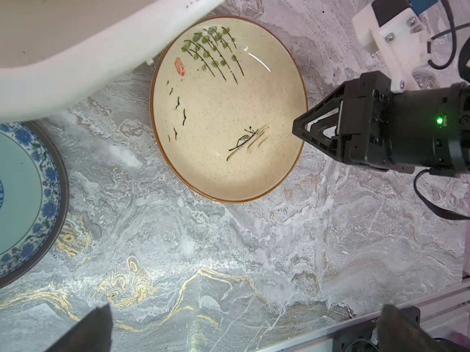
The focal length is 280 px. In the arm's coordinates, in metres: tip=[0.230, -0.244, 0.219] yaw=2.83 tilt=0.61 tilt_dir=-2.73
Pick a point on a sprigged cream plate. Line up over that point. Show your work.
Sprigged cream plate: at (227, 96)
Going straight down, the gripper lands at: (145, 203)
Error right in the picture ≈ 0.088 m
Error up in the picture ≈ 0.105 m
Picture right, in the arm's axes = (cos(yaw), sin(yaw)) = (cos(2.83), sin(2.83)) = (-0.952, 0.307)
Picture up, in the arm's axes = (-sin(yaw), cos(yaw)) = (-0.307, -0.952)
Move = error right × picture right + error up × picture up = 0.088 × (-0.952, 0.307) + 0.105 × (-0.307, -0.952) = (-0.116, -0.073) m
Goal = tip + move = (0.230, -0.244) + (-0.116, -0.073) = (0.114, -0.317) m
Length of the move = √((-0.116)² + (-0.073)²) = 0.137 m
Lined up to begin with (within 0.02 m)? 0.137 ≥ 0.02, so no
